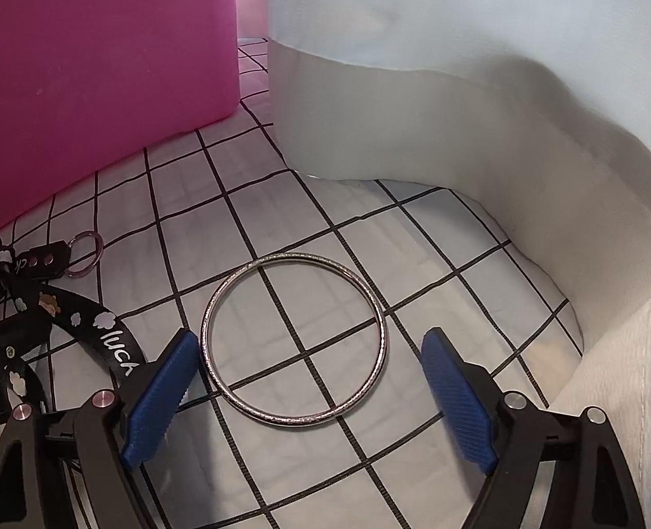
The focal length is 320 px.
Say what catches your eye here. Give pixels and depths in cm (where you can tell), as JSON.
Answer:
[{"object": "silver bangle", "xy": [295, 341]}, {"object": "strap", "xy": [51, 312], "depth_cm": 11.4}, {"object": "pale blue-white fabric box", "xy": [465, 59], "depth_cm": 11.3}, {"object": "white checked cloth", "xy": [310, 473], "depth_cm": 9.5}]

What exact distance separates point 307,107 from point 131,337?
0.439 feet

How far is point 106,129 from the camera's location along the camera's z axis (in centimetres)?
14.8

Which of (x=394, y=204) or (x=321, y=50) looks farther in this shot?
(x=394, y=204)

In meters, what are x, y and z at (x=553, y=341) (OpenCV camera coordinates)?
(0.111, 0.038, 0.122)

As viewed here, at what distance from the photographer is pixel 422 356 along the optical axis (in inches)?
4.56

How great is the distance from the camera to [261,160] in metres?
0.176

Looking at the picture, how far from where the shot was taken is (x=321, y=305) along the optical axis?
0.427ft

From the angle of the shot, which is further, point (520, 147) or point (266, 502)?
point (520, 147)

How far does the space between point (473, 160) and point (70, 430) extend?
0.663 ft

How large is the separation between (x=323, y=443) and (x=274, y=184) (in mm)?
128

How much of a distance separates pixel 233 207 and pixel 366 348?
0.095 meters

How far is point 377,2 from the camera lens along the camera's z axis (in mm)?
90

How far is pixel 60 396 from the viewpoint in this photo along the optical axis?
97 mm

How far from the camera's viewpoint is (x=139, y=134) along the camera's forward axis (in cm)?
16.6

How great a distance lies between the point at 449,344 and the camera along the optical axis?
0.319 ft

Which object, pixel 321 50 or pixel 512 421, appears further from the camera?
pixel 321 50

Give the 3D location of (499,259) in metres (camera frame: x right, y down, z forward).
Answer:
(0.089, -0.002, 0.146)
